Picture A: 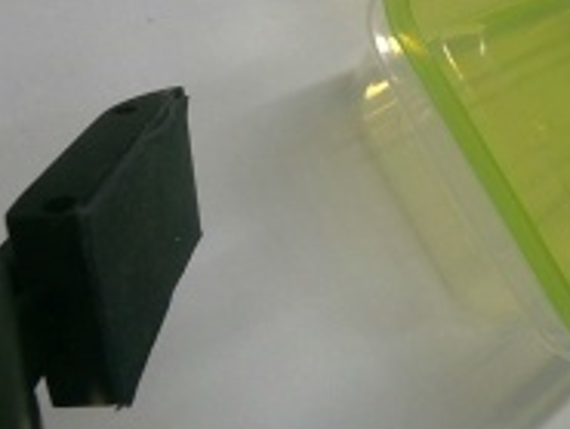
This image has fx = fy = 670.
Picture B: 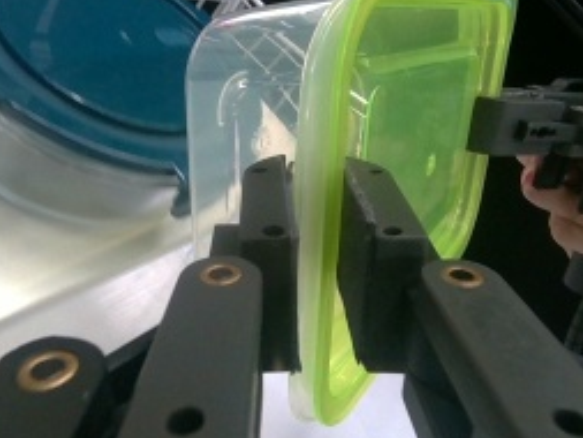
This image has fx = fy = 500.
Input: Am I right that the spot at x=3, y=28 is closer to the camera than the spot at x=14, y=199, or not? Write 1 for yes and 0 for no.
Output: 1
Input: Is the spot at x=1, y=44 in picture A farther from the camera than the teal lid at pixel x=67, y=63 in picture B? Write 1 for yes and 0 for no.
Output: 0
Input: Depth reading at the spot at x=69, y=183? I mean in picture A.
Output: 0.08 m
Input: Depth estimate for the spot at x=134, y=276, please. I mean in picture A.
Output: 0.08 m
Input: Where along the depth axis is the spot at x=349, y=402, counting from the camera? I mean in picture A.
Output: 0.17 m
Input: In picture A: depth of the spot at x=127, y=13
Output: 0.17 m
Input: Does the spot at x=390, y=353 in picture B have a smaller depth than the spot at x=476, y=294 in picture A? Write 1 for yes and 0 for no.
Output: 1
